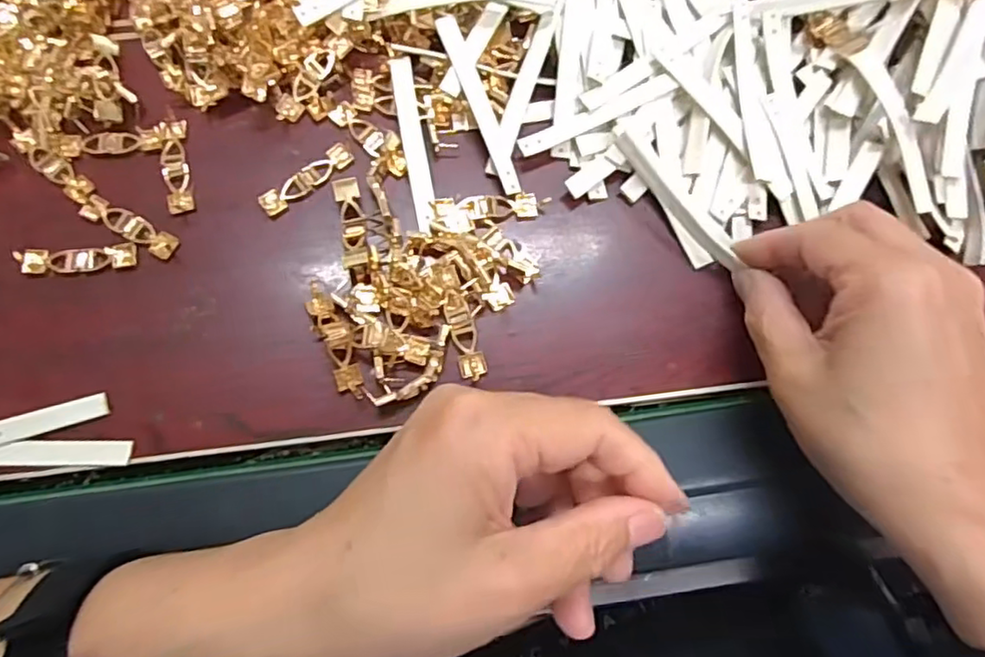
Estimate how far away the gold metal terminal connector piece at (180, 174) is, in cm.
30.7
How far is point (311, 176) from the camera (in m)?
0.304
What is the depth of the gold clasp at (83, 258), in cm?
29.1
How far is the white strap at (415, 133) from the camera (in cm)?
31.0
